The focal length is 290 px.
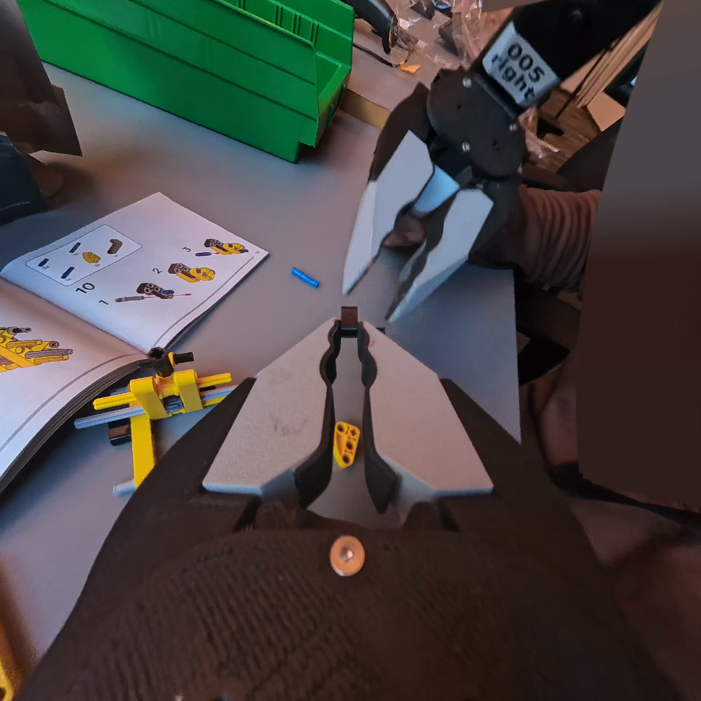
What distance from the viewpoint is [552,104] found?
3213 mm

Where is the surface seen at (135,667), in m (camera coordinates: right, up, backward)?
(-0.028, -0.042, -0.039)

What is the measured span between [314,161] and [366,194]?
0.228 meters

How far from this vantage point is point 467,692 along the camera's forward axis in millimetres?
37

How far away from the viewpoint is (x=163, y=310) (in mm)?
183

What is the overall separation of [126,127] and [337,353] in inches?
12.83

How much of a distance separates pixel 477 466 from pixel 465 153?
0.185 meters

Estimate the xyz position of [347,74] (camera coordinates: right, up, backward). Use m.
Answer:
(-0.005, 0.361, -0.384)

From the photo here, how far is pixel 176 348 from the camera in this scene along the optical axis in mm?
180

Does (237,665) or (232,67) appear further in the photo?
(232,67)

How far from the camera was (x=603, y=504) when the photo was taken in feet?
0.582

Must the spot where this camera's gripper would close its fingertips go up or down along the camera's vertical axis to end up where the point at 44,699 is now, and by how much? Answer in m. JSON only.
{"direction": "down", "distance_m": 0.061}

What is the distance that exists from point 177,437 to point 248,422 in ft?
0.332

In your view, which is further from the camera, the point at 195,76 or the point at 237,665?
the point at 195,76

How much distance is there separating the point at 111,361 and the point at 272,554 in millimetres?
145

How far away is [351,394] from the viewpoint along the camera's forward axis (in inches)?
7.79

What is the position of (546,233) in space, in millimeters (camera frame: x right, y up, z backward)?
(208, 124, -312)

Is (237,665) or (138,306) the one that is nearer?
(237,665)

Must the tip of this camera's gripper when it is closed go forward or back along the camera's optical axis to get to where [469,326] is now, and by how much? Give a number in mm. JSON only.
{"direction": "forward", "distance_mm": 119}

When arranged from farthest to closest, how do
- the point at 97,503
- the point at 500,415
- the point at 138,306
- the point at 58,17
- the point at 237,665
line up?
the point at 58,17 → the point at 500,415 → the point at 138,306 → the point at 97,503 → the point at 237,665

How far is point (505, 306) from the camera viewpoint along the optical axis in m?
0.304

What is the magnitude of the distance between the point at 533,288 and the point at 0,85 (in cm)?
51.6

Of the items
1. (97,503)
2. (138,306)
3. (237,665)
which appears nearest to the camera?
(237,665)

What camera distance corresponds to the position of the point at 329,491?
16.3 cm

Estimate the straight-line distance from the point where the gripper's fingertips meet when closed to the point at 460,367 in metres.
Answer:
0.130

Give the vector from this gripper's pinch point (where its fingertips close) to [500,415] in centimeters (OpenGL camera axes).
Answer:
(11.6, -6.5, -7.4)

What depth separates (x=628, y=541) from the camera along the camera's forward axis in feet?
0.521
